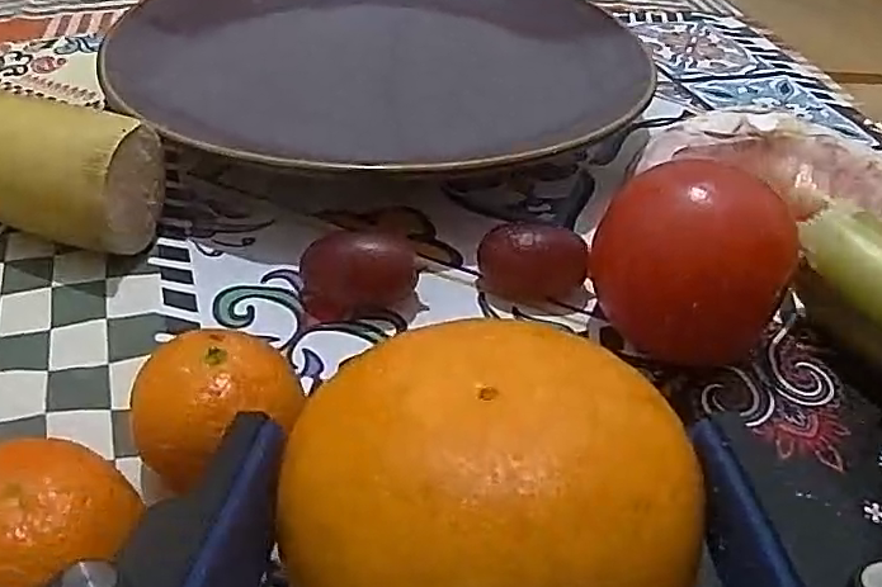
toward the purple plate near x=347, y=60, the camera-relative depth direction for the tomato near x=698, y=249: farther
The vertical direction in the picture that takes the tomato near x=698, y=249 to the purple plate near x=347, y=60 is up.
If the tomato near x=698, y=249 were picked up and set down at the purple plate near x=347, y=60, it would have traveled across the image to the left.
